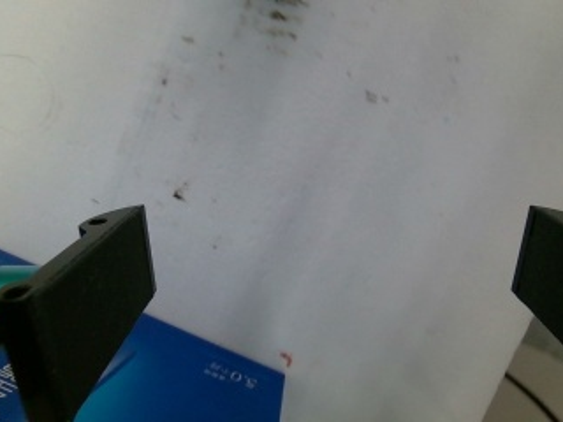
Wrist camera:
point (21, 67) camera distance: 10.3 inches
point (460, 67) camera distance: 9.6 inches
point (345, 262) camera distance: 10.2 inches
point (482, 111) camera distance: 9.7 inches
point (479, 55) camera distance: 9.6 inches
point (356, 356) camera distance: 10.4 inches
